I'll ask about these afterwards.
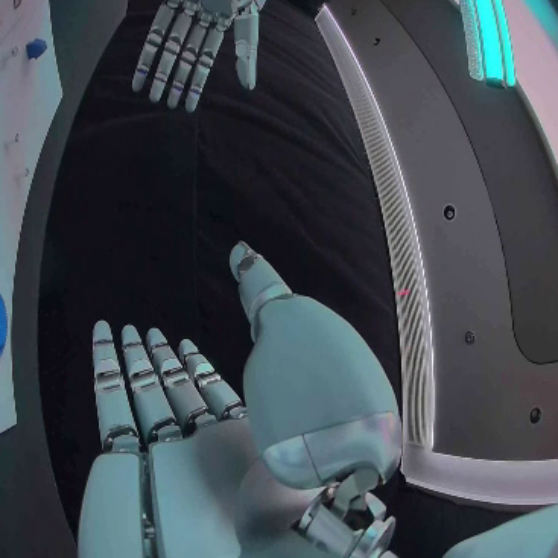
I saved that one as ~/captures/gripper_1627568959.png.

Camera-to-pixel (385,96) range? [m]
approximately 1.4 m
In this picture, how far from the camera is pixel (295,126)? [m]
approximately 1.1 m
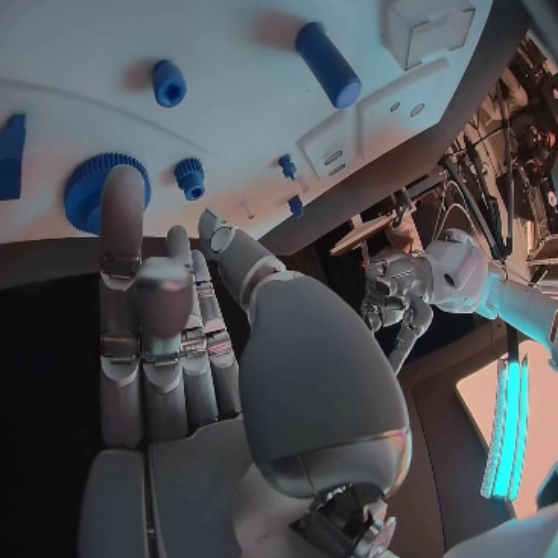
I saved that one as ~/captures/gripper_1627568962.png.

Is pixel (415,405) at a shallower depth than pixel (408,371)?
yes
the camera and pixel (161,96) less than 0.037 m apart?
no
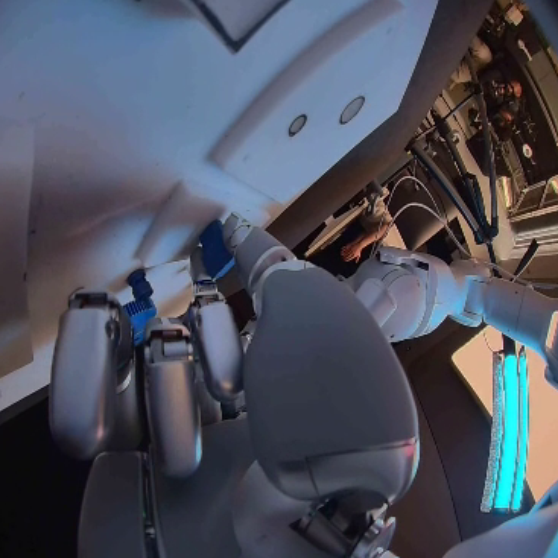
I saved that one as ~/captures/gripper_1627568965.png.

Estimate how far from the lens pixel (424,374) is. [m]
approximately 2.0 m
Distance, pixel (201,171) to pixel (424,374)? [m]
approximately 2.7 m
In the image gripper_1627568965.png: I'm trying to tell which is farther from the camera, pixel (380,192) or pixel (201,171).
pixel (380,192)
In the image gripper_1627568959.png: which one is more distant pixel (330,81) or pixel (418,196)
pixel (330,81)
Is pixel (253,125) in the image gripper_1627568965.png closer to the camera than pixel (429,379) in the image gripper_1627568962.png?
yes
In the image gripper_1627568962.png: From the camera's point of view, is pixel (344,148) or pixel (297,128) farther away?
pixel (344,148)
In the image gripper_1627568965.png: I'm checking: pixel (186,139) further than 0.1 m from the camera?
no
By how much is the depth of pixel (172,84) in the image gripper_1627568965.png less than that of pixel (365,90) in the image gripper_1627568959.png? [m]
1.5 m
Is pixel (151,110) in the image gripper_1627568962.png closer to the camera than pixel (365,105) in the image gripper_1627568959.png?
yes
